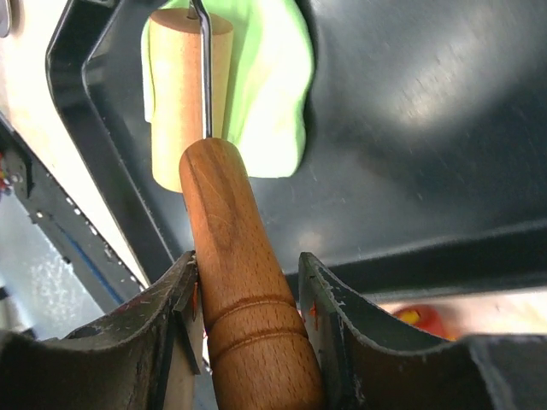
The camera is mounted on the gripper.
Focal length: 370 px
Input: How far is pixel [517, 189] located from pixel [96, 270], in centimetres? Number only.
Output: 44.0
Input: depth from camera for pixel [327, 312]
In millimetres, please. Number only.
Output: 86
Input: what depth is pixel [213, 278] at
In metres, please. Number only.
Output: 0.112
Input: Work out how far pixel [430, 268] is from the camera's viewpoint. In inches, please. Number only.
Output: 6.8
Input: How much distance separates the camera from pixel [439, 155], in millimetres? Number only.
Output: 160
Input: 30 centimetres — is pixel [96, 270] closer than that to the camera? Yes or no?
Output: no
